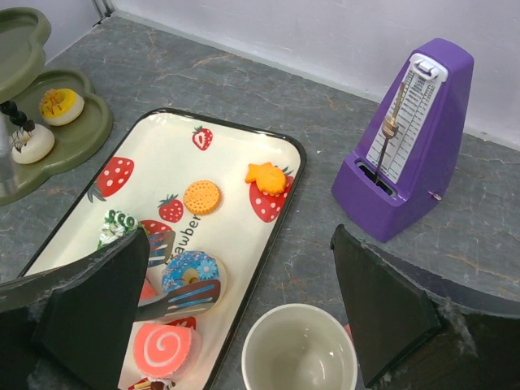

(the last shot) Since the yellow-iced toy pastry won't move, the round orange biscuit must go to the left in the image to meet it.
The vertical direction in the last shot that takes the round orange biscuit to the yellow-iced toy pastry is up.
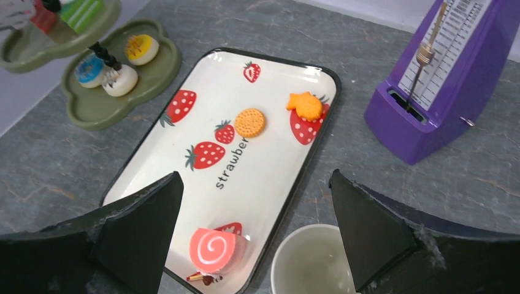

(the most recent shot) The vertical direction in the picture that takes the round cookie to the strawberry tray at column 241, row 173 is down.
